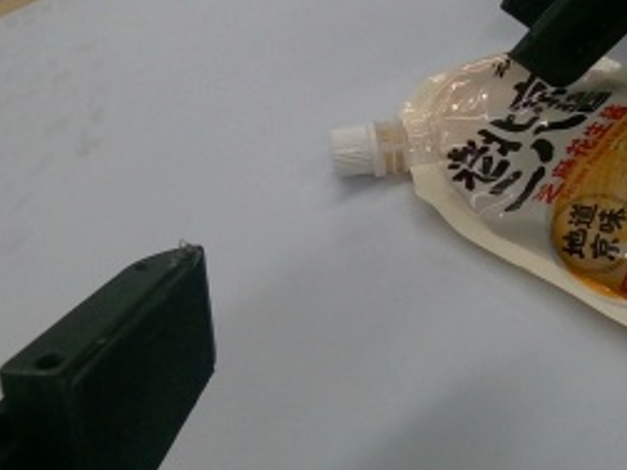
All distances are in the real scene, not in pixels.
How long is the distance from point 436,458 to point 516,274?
60 millimetres

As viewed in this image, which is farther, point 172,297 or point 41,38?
point 41,38

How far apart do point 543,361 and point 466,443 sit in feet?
0.102

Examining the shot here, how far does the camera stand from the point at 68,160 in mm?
264

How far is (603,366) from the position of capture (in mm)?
135

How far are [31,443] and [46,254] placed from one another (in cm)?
18.1

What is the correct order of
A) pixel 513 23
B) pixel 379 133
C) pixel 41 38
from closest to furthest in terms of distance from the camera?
pixel 379 133 < pixel 513 23 < pixel 41 38

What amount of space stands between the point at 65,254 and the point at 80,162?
0.175ft

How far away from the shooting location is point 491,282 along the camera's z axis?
160mm

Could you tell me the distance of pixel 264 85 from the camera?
0.840 feet

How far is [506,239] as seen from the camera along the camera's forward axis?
0.165m

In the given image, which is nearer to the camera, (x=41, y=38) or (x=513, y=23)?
(x=513, y=23)

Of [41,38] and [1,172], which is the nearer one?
[1,172]

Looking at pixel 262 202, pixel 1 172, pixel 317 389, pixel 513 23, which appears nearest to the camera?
pixel 317 389

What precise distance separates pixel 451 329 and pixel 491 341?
12mm

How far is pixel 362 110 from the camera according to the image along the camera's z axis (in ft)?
0.741

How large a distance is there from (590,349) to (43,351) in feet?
0.425

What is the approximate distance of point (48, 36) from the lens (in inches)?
13.64

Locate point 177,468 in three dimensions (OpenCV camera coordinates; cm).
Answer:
(-3.7, 6.6, 15.8)

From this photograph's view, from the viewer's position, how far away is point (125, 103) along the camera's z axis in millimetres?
279

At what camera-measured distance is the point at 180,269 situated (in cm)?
8.8

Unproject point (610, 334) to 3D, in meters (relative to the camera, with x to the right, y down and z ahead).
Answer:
(0.082, 0.028, 0.139)

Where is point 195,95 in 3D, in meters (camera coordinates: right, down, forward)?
(-0.055, -0.066, 0.267)
